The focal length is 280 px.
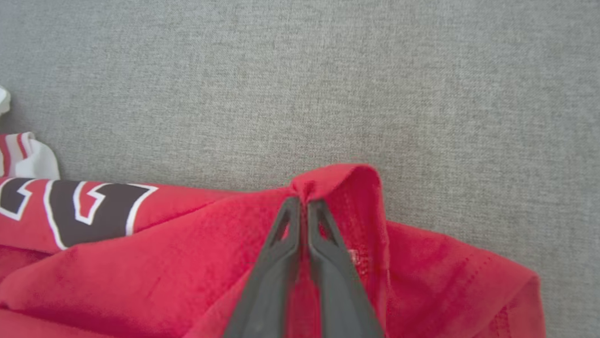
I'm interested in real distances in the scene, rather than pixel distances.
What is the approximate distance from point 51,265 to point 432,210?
0.563 feet

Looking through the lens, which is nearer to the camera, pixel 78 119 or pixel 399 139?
pixel 399 139

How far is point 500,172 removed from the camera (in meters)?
0.11

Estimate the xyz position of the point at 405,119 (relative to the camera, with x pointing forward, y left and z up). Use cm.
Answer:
(12.8, -4.8, 2.3)

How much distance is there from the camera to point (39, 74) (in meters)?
0.20

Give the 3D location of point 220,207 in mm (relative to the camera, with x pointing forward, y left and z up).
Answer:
(118, 33, -16)

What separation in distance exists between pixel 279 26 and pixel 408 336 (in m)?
0.16

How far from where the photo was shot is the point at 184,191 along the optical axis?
0.425 ft

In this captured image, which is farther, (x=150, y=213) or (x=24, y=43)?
(x=24, y=43)

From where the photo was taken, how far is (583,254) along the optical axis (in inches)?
3.93

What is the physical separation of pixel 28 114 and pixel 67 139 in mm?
44

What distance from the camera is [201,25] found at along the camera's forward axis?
0.17m

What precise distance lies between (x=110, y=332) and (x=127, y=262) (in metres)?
0.03

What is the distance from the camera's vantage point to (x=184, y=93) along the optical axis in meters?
0.16

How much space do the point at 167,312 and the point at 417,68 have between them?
15.6cm

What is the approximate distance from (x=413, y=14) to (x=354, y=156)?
0.08 metres

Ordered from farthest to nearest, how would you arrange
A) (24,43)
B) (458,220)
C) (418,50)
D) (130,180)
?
(24,43) > (130,180) > (418,50) > (458,220)

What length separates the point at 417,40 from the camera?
0.14 metres

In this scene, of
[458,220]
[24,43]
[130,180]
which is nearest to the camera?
[458,220]

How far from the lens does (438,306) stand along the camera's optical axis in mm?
103

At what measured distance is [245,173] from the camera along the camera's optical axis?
0.465 feet

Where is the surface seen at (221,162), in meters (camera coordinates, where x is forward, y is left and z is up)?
(0.147, 0.040, 0.003)

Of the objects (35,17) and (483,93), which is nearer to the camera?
(483,93)
